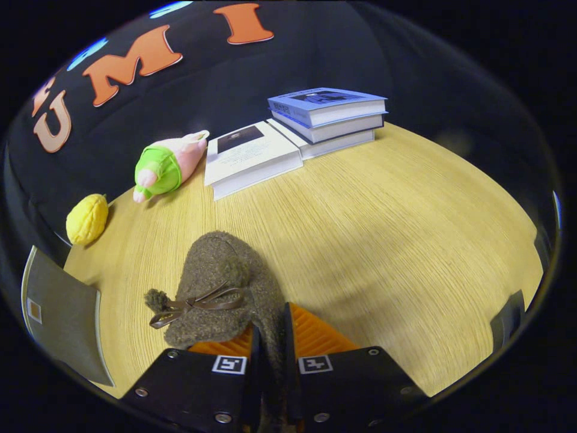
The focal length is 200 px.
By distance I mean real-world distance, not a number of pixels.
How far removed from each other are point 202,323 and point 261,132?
44.4 centimetres

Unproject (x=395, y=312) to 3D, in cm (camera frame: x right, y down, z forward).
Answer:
(9.6, 9.4, 13.4)

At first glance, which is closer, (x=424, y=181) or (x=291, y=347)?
(x=291, y=347)

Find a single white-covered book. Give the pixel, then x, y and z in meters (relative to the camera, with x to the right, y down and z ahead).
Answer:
[250, 158], at (-0.064, -0.114, 0.320)

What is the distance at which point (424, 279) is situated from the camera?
148 millimetres

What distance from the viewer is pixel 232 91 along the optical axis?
0.504m

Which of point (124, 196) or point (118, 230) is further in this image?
point (124, 196)

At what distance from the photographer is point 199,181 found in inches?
14.98

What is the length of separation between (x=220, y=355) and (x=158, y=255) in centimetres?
25.5

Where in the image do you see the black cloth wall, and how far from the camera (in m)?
[220, 83], 0.469 m

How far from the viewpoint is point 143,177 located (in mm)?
284

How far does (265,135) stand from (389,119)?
0.621 meters

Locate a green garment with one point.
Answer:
(166, 166)

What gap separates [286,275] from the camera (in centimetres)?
18.7

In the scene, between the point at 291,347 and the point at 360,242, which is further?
the point at 360,242

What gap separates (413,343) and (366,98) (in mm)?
397

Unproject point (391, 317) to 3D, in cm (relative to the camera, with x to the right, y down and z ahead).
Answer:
(9.2, 9.8, 13.2)

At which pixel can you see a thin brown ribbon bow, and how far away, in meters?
[220,288], 0.119 meters

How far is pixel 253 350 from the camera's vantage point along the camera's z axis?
0.253ft

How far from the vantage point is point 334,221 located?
0.732ft

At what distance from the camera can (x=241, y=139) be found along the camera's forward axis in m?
0.410
